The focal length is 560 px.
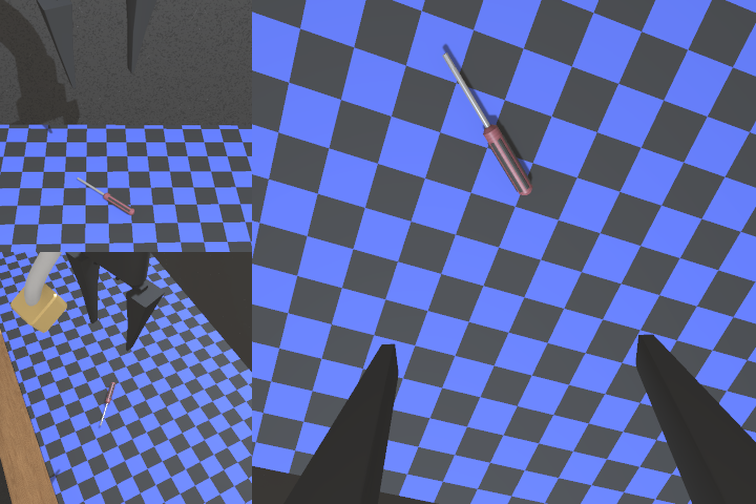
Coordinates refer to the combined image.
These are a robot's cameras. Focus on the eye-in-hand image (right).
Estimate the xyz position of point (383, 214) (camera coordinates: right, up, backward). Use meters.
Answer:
(-0.087, 0.027, -0.397)

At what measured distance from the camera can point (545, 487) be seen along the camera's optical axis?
1.739 feet

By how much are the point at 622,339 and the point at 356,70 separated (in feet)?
0.96

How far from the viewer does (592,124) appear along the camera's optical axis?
387 millimetres

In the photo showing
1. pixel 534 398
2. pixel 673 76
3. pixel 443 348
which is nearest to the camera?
pixel 673 76

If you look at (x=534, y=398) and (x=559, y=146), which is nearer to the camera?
(x=559, y=146)

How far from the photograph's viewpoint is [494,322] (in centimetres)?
44.6

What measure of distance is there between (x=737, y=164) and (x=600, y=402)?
0.23m

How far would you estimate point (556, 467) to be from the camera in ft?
1.71

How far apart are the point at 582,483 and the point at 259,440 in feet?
0.97

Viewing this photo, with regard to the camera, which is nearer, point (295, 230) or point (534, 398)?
point (295, 230)

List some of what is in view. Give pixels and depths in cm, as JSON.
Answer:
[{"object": "screwdriver", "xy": [497, 141], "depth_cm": 37.2}]

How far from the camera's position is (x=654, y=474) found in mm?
538

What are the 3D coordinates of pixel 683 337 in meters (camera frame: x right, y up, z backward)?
(0.147, -0.071, -0.472)

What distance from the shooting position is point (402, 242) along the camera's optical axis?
1.337 ft

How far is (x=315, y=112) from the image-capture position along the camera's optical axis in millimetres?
361

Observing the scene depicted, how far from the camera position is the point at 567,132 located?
1.271ft

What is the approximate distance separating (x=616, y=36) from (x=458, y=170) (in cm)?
13.4
